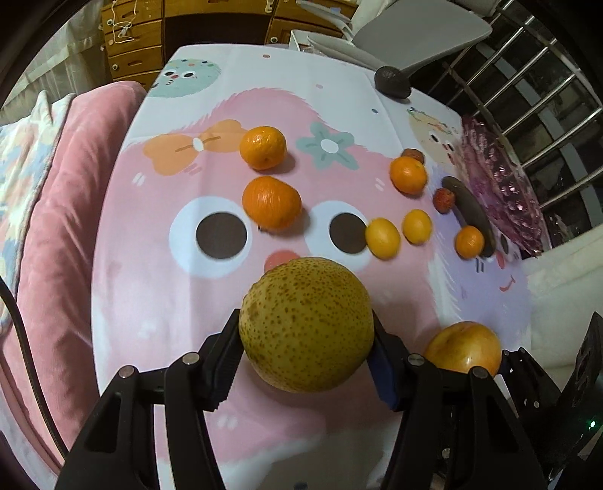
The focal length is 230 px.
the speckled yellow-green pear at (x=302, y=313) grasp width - 2.2 in
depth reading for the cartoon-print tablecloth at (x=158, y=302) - 5.9 in
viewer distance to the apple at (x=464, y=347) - 4.6 in
